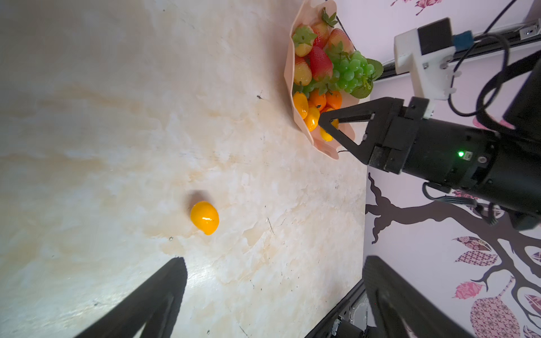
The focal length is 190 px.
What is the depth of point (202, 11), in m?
0.215
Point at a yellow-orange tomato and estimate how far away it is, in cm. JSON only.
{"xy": [299, 97], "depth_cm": 29.0}
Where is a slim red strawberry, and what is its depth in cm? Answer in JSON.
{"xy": [320, 61], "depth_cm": 30.5}
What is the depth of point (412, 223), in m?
0.661
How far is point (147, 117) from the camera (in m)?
0.176
